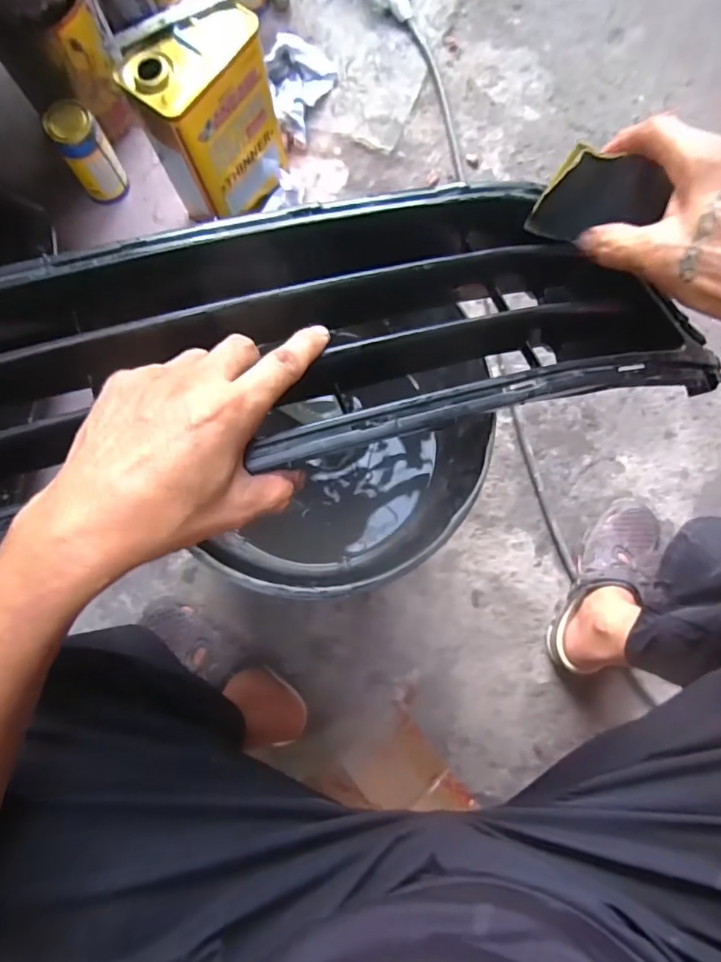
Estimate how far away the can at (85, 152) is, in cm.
80.9
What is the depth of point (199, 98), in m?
0.684
